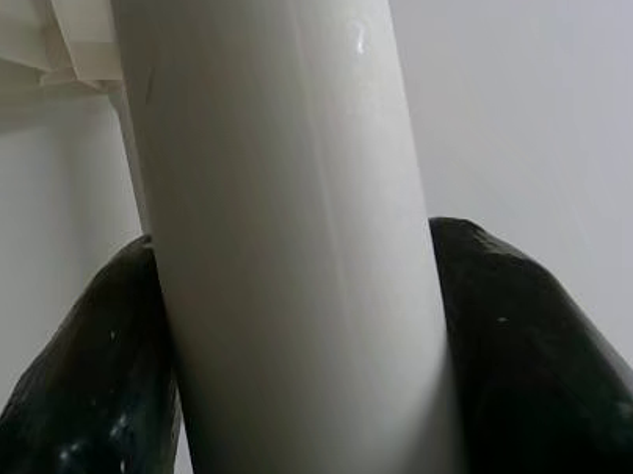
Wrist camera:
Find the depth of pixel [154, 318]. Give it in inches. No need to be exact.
Somewhere near 3in.
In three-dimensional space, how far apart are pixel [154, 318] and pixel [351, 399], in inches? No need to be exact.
About 1in, straight-line.
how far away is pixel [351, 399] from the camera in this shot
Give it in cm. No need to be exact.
Depth: 6cm.
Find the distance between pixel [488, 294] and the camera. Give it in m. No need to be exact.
The camera is 0.07m from pixel [488, 294].
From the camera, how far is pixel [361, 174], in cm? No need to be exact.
About 7cm.
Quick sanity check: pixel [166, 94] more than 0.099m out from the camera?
no
